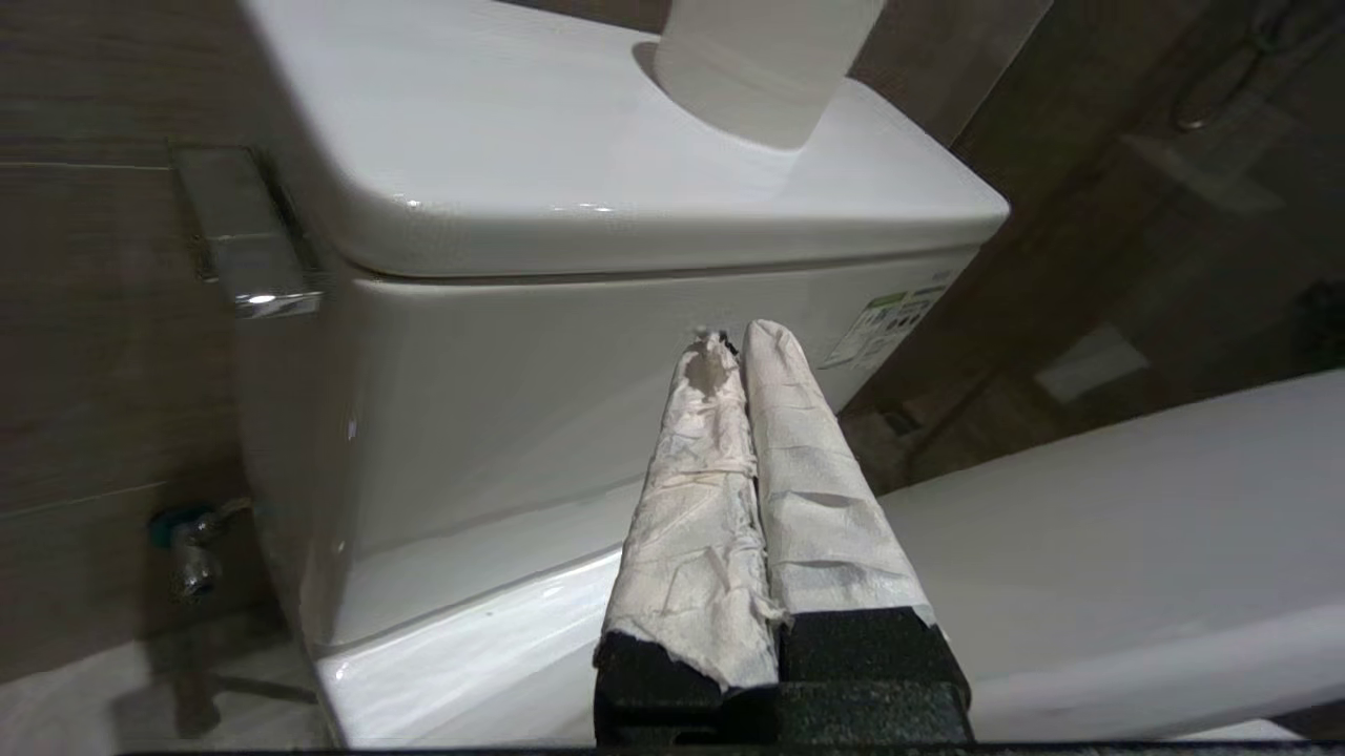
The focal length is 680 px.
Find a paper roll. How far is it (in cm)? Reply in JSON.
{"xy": [753, 56], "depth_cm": 30.6}
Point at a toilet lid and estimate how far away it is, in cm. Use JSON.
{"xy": [488, 148], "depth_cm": 23.1}
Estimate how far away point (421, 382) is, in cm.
24.7
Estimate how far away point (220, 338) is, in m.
0.509
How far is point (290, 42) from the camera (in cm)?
22.6
